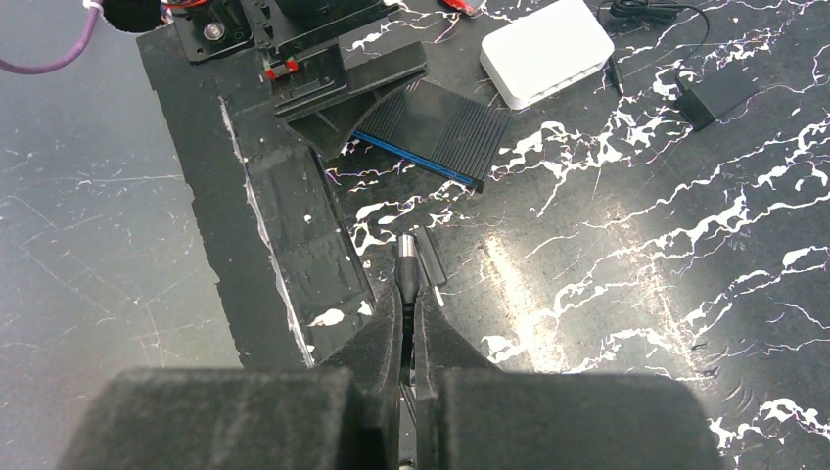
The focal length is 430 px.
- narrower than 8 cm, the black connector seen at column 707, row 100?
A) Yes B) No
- A) Yes
